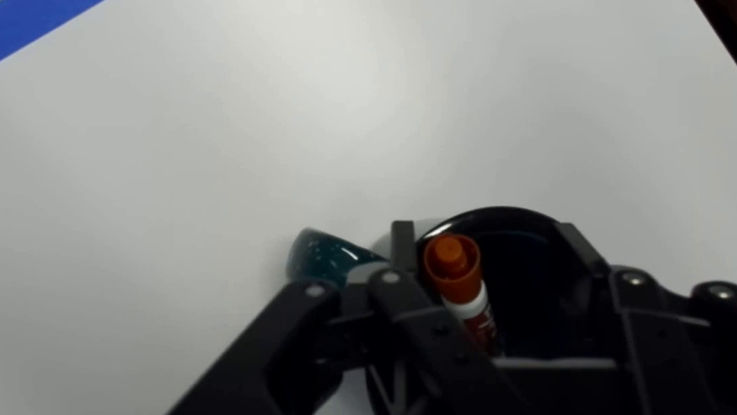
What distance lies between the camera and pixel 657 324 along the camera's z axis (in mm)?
96

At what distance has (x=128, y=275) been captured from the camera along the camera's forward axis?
0.782 feet

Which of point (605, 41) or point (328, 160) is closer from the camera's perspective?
point (328, 160)

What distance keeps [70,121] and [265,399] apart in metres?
0.206

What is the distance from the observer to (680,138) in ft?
0.951

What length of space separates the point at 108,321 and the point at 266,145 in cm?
11.0

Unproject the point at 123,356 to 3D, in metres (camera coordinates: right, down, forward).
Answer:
(-0.114, 0.070, 0.237)

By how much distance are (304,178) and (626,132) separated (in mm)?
190

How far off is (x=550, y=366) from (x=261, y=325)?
6.0cm

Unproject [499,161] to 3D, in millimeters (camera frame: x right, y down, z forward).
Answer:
(73, -26, 269)

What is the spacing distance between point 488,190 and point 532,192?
26mm

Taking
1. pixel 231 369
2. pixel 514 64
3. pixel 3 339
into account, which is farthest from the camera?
pixel 514 64

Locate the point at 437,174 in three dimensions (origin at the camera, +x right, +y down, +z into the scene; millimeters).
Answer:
(37, -18, 263)

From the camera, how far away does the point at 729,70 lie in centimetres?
30.0

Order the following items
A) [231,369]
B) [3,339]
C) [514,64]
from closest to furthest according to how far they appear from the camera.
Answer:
[231,369], [3,339], [514,64]

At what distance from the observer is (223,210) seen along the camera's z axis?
0.806 ft

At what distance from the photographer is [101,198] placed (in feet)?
0.778

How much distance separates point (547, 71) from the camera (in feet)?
0.906

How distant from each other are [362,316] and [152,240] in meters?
0.159

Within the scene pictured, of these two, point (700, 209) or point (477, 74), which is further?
point (700, 209)

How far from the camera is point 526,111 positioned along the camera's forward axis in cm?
27.3

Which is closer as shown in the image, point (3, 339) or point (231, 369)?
point (231, 369)

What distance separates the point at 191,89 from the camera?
0.803ft
